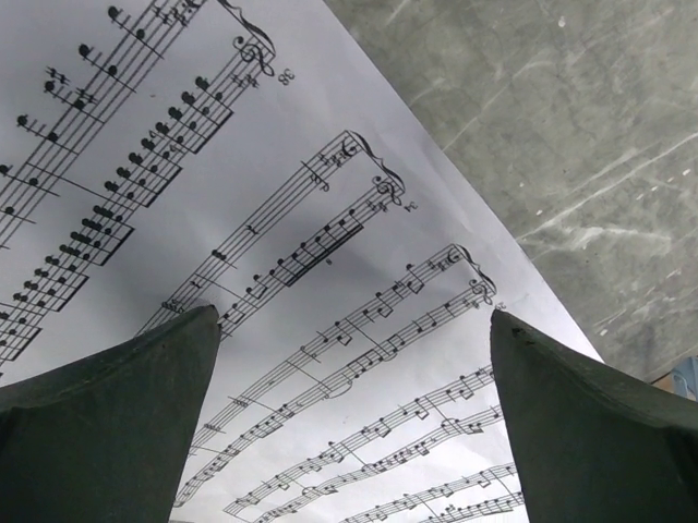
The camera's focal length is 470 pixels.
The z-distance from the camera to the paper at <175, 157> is 11.7 cm.
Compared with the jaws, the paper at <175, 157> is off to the left.
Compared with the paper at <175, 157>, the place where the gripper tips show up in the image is lower.
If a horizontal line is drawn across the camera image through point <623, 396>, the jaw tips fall above it.
